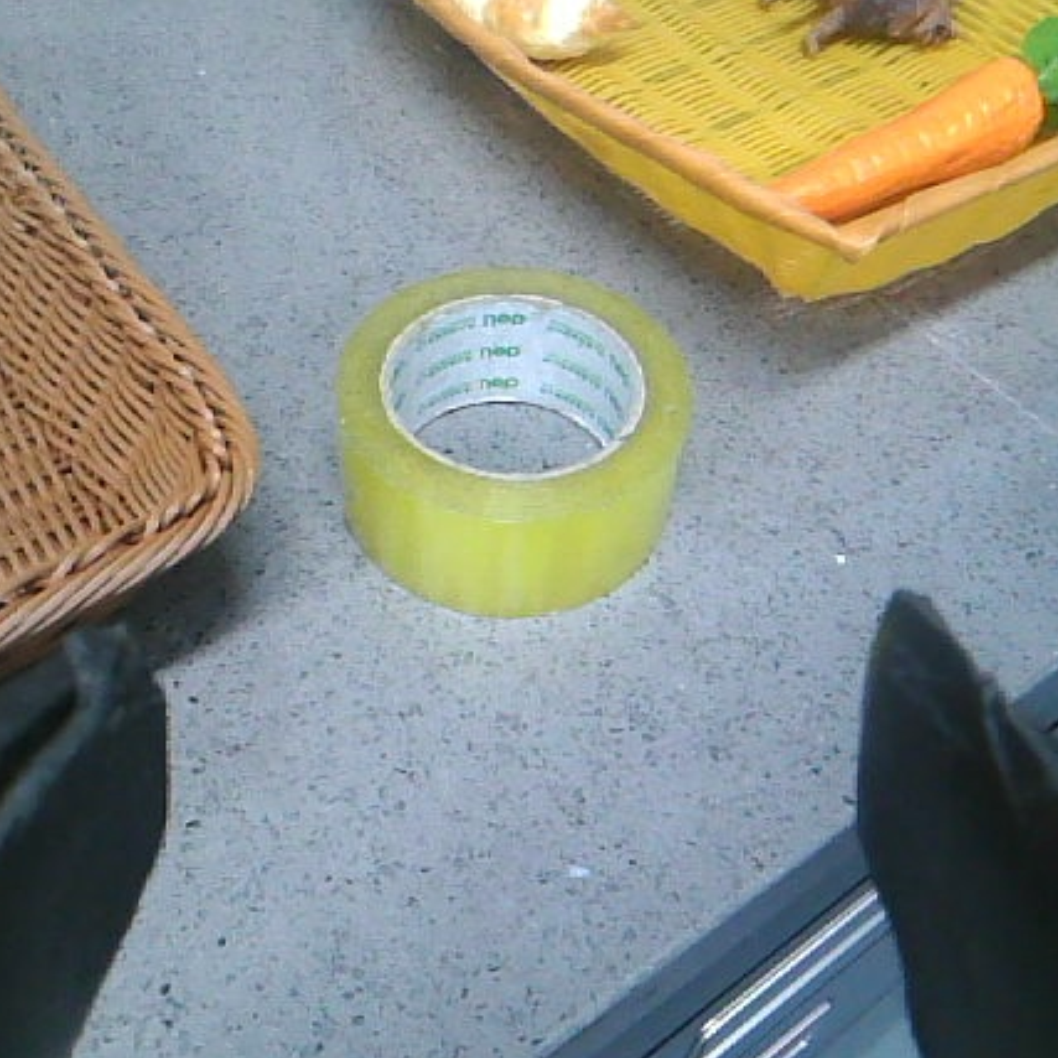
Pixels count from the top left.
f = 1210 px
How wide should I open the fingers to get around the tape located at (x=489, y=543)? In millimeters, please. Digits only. 101
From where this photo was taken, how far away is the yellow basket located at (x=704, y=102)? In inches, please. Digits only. 21.9
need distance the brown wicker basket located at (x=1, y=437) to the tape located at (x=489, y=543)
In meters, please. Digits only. 0.165
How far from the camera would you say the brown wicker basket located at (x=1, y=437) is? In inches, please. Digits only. 15.2
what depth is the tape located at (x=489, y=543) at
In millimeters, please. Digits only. 345
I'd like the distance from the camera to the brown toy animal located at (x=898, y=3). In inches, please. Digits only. 22.9
